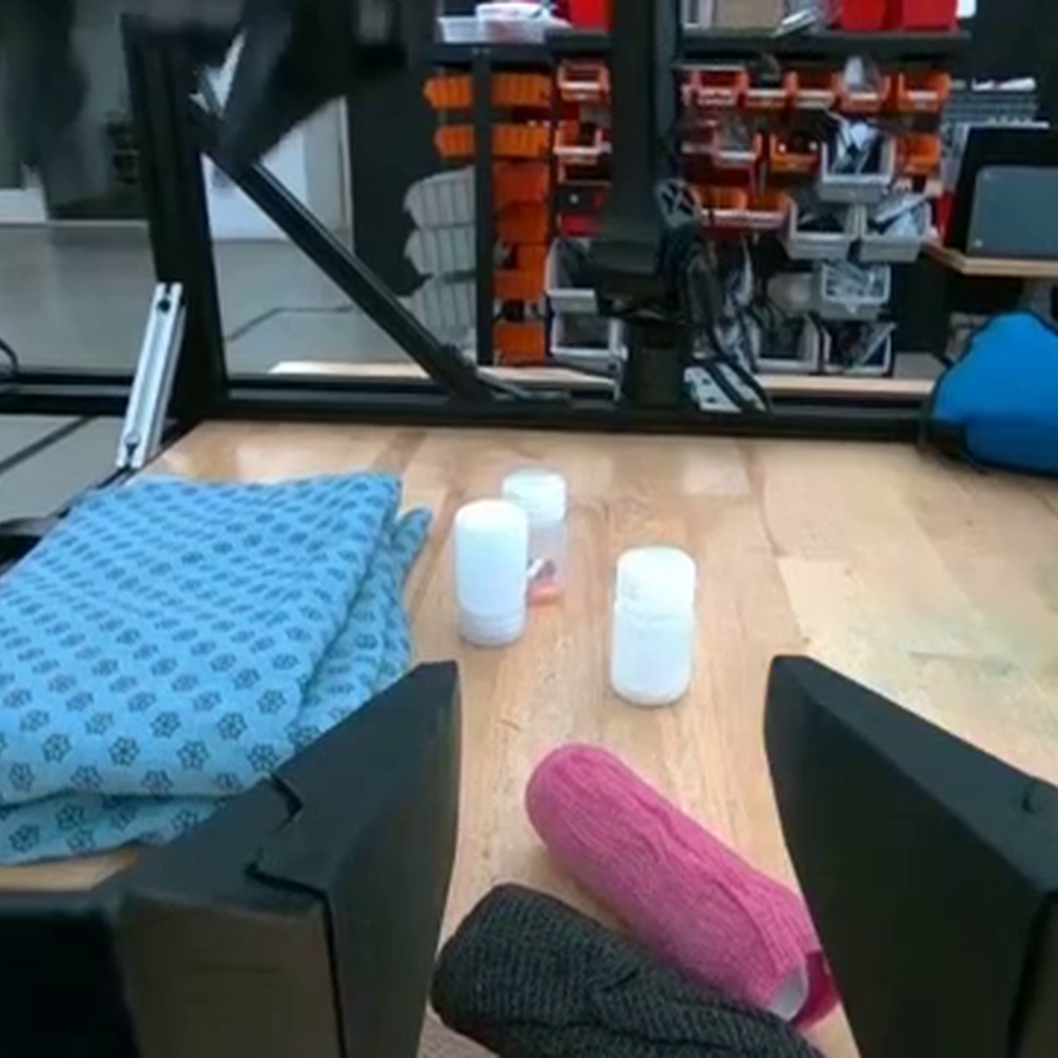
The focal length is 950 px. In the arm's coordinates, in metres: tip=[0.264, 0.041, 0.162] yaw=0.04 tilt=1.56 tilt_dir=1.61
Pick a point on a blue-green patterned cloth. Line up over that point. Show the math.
Blue-green patterned cloth: pixel (192, 633)
Where the gripper would land: below the picture
Offset right in the picture ≈ -0.135 m
Offset up in the picture ≈ 0.222 m
Picture right, in the arm's axes = (cos(yaw), sin(yaw)) = (cos(0.04), sin(0.04)) = (0.999, 0.040)
Picture up, in the arm's axes = (-sin(yaw), cos(yaw)) = (-0.040, 0.999)
Move = offset right × picture right + offset up × picture up = -0.135 × (0.999, 0.040) + 0.222 × (-0.040, 0.999) = (-0.144, 0.216) m
Target = tip + move = (0.264, 0.041) + (-0.144, 0.216) = (0.120, 0.257) m
Length of the move = √((-0.144)² + 0.216²) = 0.260 m
Lined up before the move (within 0.02 m)? 0.260 ≥ 0.02, so no
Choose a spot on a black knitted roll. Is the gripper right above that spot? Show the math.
Black knitted roll: pixel (551, 988)
Where the gripper would land: below the picture
Offset right in the picture ≈ -0.005 m
Offset up in the picture ≈ 0.084 m
Picture right, in the arm's axes = (cos(yaw), sin(yaw)) = (cos(0.04), sin(0.04)) = (0.999, 0.040)
Picture up, in the arm's axes = (-sin(yaw), cos(yaw)) = (-0.040, 0.999)
Move = offset right × picture right + offset up × picture up = -0.005 × (0.999, 0.040) + 0.084 × (-0.040, 0.999) = (-0.008, 0.084) m
Target = tip + move = (0.264, 0.041) + (-0.008, 0.084) = (0.256, 0.125) m
Length of the move = √((-0.008)² + 0.084²) = 0.084 m
Lined up (within 0.02 m)? 0.084 ≥ 0.02, so no
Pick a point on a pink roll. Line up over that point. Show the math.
Pink roll: pixel (700, 906)
Where the gripper would land: below the picture
Offset right in the picture ≈ 0.036 m
Offset up in the picture ≈ 0.104 m
Picture right, in the arm's axes = (cos(yaw), sin(yaw)) = (cos(0.04), sin(0.04)) = (0.999, 0.040)
Picture up, in the arm's axes = (-sin(yaw), cos(yaw)) = (-0.040, 0.999)
Move = offset right × picture right + offset up × picture up = 0.036 × (0.999, 0.040) + 0.104 × (-0.040, 0.999) = (0.032, 0.105) m
Target = tip + move = (0.264, 0.041) + (0.032, 0.105) = (0.296, 0.146) m
Length of the move = √(0.032² + 0.105²) = 0.110 m
Lined up before the move (within 0.02 m)? 0.110 ≥ 0.02, so no
